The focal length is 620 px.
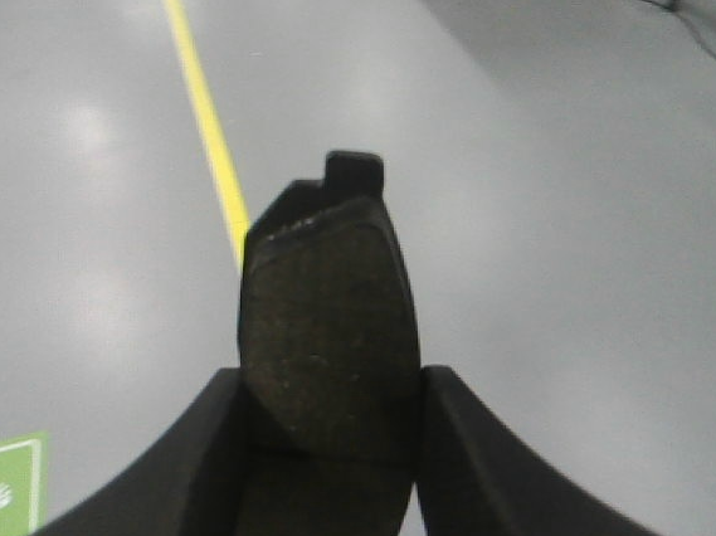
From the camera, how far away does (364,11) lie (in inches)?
99.58

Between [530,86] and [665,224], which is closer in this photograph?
[665,224]

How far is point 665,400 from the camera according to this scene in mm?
1282

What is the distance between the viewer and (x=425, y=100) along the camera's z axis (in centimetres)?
206.8

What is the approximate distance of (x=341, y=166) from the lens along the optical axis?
12.2cm

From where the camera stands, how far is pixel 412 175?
70.15 inches

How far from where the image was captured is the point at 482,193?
172.9 centimetres

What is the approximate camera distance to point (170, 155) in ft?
6.051

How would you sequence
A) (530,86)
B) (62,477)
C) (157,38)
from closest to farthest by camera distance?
(62,477) < (530,86) < (157,38)

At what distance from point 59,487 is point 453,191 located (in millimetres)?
1182

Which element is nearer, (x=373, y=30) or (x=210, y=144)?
(x=210, y=144)

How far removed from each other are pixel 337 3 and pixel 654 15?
1267 mm

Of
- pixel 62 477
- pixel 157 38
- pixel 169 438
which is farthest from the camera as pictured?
pixel 157 38

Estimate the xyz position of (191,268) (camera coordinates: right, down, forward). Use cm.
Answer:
(-41.2, 0.2, 152.2)

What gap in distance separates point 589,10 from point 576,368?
1.786m

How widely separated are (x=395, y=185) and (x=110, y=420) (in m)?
0.949

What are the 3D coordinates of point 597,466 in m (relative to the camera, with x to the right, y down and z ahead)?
(0.443, 0.368, 1.185)

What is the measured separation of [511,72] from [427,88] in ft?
1.054

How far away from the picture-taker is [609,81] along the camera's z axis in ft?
7.044

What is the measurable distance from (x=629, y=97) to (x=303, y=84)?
108.5 cm

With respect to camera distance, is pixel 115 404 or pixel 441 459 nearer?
pixel 441 459

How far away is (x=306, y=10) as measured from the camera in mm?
2539

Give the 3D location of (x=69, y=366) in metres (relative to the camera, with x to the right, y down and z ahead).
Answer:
(-0.619, 0.212, 1.322)
